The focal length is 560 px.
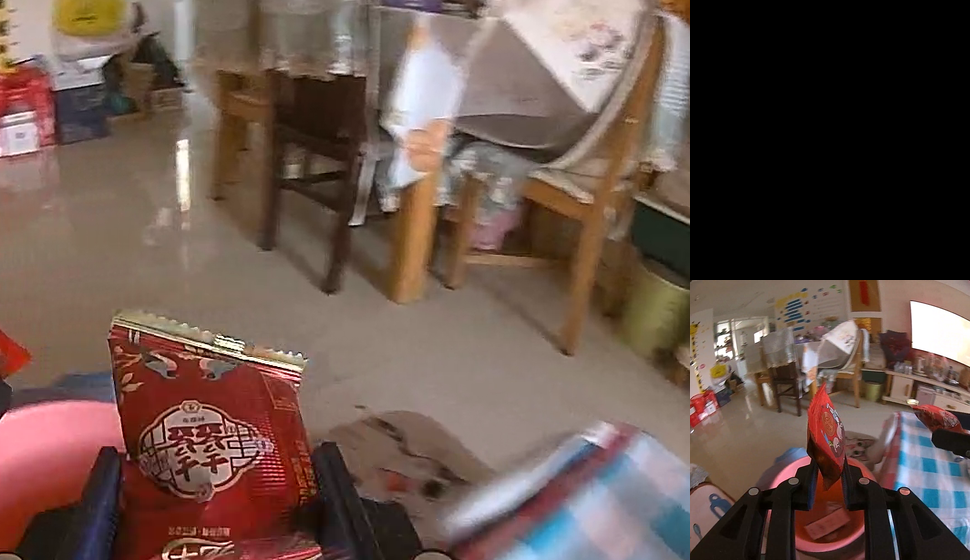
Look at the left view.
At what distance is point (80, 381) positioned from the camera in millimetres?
431

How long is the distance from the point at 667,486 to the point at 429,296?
1.178 meters

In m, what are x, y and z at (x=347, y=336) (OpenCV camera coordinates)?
(0.008, 0.139, 1.385)

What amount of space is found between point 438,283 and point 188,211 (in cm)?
93.6

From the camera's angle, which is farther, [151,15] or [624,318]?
[151,15]

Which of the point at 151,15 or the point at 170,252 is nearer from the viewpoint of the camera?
the point at 170,252

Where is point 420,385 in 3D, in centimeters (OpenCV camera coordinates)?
(17.4, 23.5, 124.9)

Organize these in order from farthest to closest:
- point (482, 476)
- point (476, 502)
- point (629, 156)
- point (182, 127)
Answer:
point (182, 127)
point (629, 156)
point (482, 476)
point (476, 502)

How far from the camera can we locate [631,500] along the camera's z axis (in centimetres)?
41.3

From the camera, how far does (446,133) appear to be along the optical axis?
1.347 metres

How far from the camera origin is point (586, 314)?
1.627m

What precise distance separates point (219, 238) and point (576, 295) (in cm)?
112.1

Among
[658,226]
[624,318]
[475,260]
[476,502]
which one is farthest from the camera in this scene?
[475,260]

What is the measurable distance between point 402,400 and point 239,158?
1.343 meters

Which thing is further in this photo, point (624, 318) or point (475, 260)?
point (475, 260)

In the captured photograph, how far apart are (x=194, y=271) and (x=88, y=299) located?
0.323 meters

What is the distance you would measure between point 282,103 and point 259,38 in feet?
0.671

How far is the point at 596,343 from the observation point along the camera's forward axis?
1489 mm

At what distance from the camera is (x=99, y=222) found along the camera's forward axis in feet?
6.043

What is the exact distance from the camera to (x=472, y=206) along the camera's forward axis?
1.549 metres

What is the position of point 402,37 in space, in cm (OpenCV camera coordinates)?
(15.5, -55.3, 120.0)

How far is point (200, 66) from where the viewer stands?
178.2 centimetres

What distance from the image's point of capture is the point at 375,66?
118.4cm
